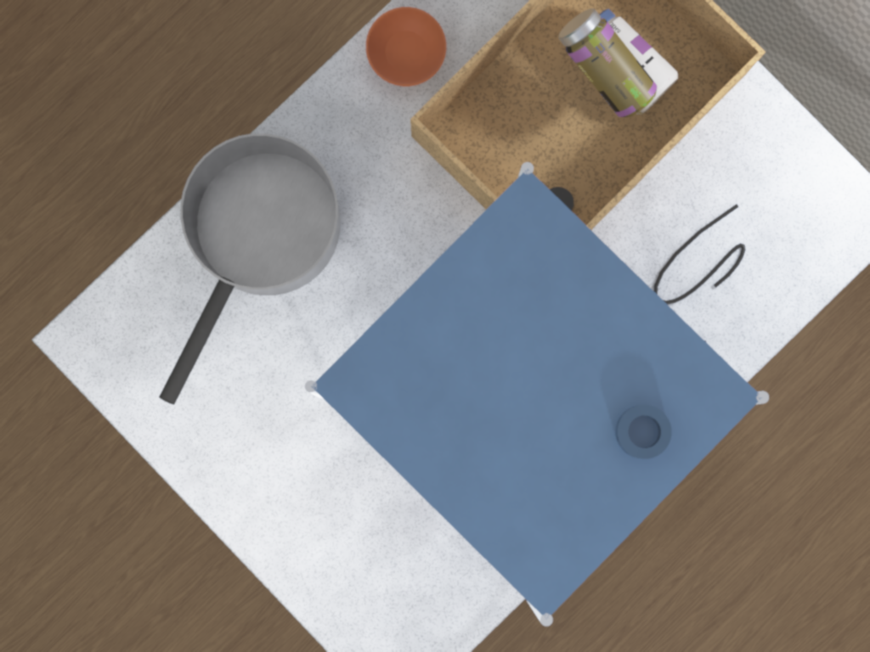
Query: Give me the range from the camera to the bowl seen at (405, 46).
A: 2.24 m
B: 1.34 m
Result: A
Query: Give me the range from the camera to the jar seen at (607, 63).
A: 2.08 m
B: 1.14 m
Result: A
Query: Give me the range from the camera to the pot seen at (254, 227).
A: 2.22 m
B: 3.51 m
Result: A
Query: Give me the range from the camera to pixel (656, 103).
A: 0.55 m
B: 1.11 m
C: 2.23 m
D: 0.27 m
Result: C
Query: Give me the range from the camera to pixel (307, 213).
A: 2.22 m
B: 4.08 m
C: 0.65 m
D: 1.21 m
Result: A
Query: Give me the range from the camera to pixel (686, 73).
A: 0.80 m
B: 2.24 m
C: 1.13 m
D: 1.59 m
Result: B
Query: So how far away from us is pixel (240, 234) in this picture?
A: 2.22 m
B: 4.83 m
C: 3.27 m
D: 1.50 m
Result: A
